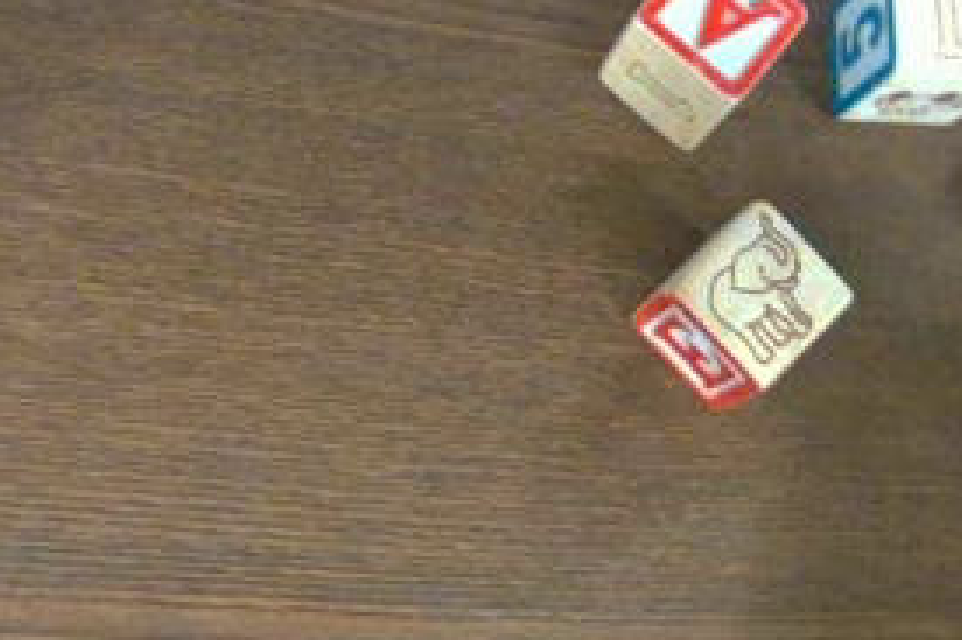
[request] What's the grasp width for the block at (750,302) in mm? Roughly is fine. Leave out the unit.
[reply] 40
